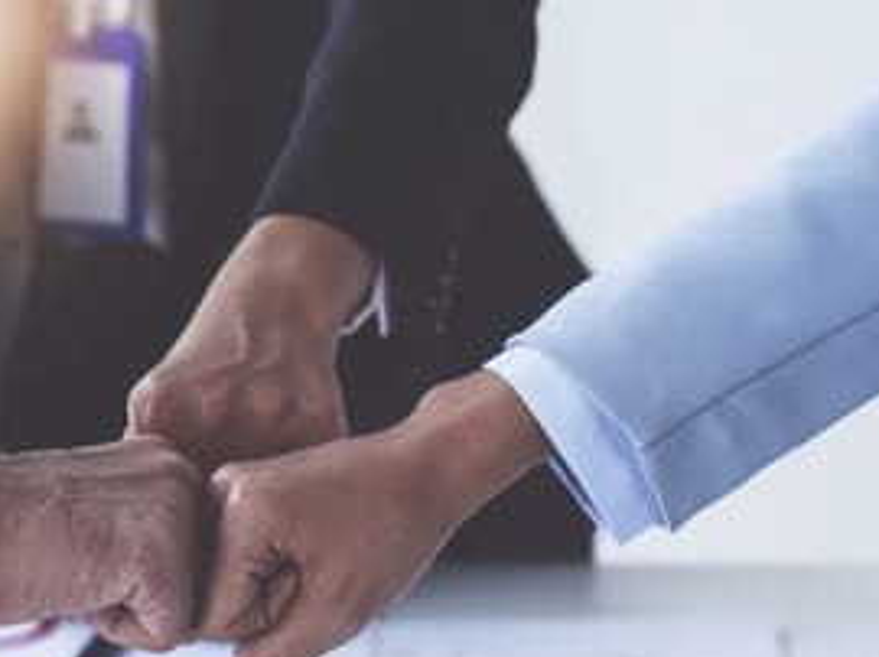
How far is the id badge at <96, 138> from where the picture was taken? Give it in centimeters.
Approximately 165.6 cm
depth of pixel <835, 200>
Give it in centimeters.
Approximately 139.2 cm
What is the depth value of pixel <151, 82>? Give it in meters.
Approximately 1.671 m
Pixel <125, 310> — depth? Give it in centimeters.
Approximately 164.7 cm
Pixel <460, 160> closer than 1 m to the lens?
Nope
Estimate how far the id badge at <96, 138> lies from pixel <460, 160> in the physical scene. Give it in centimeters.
Approximately 18.3 cm
